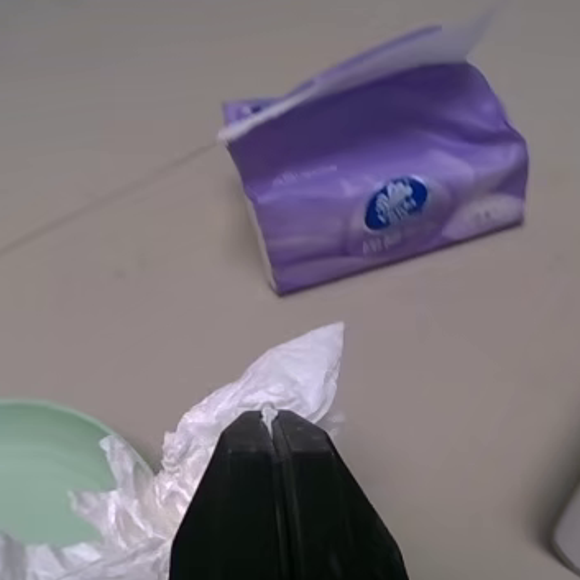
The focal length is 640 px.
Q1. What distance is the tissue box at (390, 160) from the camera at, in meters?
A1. 0.262 m

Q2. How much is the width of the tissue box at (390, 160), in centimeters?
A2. 11.0 cm

